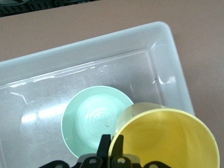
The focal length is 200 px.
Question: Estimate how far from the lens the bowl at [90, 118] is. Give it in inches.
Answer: 13.6

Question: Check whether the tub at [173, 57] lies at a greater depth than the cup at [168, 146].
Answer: Yes

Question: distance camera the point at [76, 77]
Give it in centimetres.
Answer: 35.2

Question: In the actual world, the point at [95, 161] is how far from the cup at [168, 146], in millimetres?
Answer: 103

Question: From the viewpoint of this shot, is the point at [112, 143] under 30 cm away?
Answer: Yes

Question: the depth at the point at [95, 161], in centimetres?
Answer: 11.9

